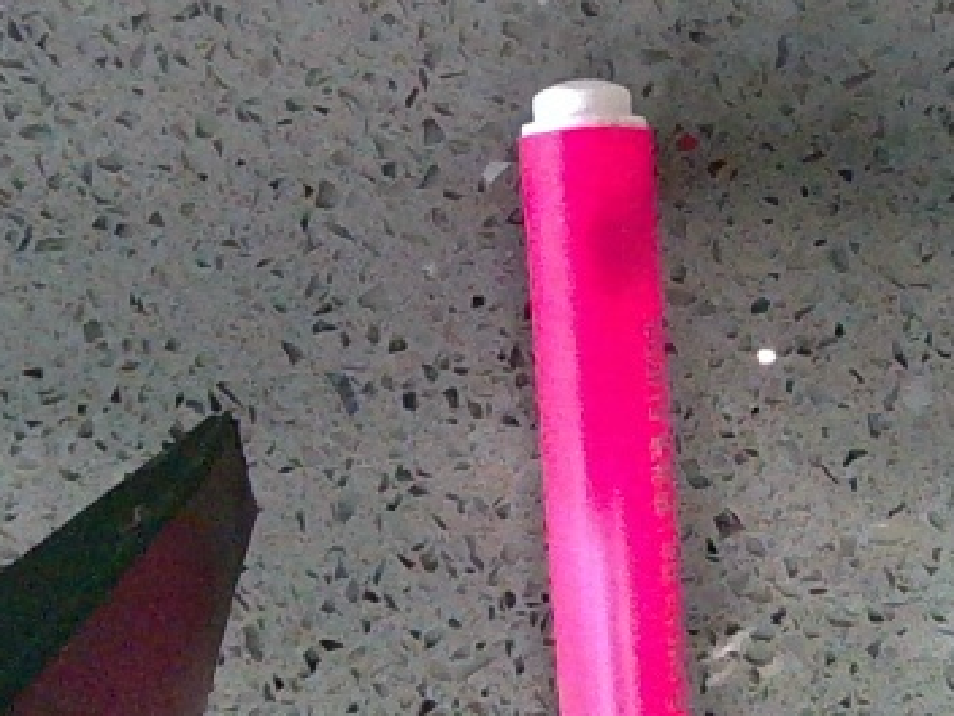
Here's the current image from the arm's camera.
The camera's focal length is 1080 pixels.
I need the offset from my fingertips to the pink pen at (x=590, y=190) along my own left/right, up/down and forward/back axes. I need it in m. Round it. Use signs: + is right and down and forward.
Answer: -0.01, -0.01, 0.03
